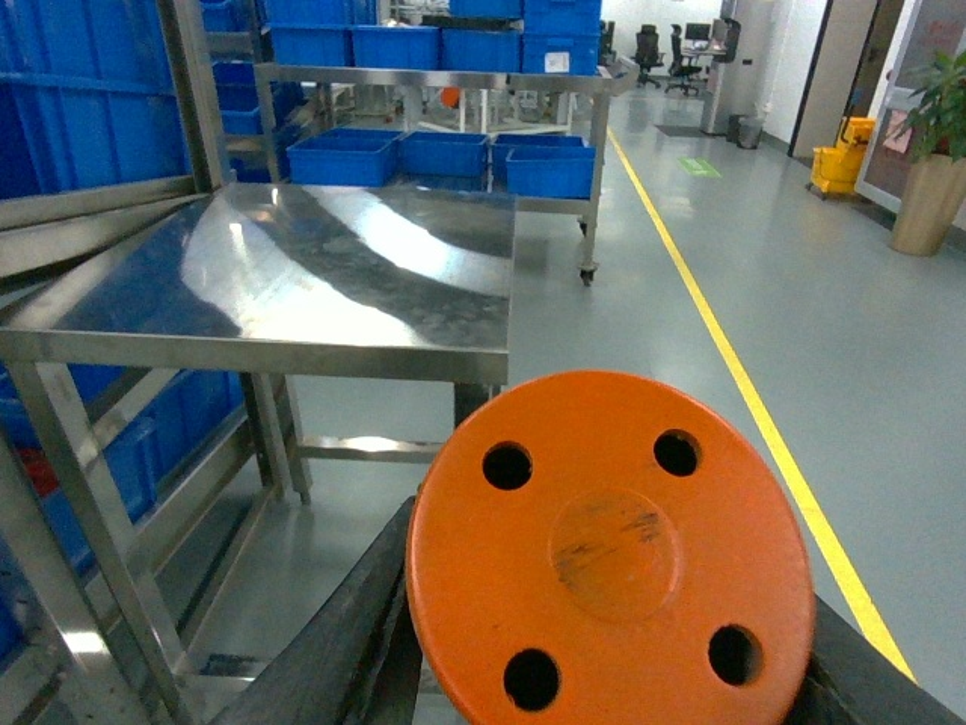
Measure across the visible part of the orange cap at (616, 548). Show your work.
Actual span ≈ 4.4 cm
Endpoints: (409, 548), (803, 548)
Span in pixels = 803 - 409 = 394 px
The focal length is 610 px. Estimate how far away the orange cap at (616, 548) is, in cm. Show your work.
Distance from the camera = focal length * actual span / span in pixels = 610 * 4.4 / 394 = 6.8 cm
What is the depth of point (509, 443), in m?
0.072
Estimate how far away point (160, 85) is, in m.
1.024
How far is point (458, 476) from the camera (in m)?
0.071
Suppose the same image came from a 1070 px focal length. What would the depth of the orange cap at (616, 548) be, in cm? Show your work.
Distance from the camera = focal length * actual span / span in pixels = 1070 * 4.4 / 394 = 11.9 cm
